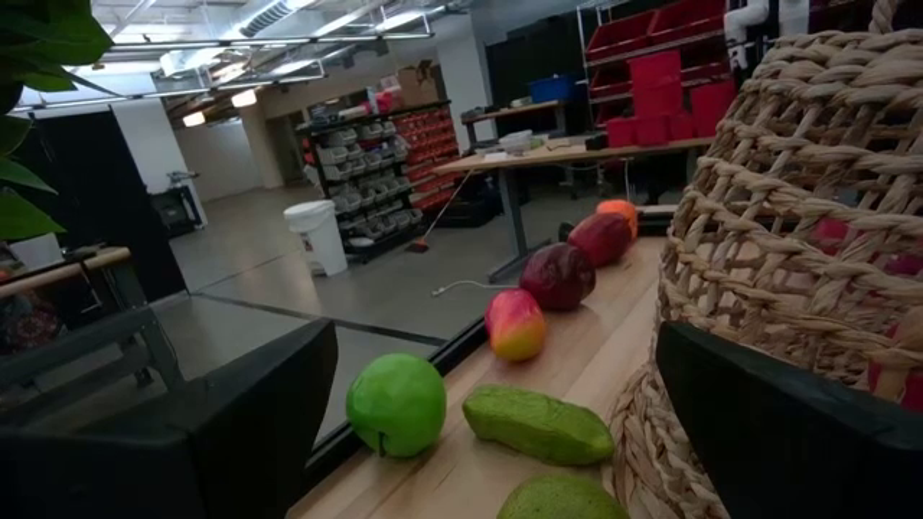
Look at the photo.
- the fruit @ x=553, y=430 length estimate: 12 centimetres.
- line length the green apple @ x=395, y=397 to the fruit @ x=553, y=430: 12 centimetres.
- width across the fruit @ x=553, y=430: 4 centimetres.
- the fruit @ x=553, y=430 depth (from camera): 33 centimetres.
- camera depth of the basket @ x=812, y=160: 18 centimetres.
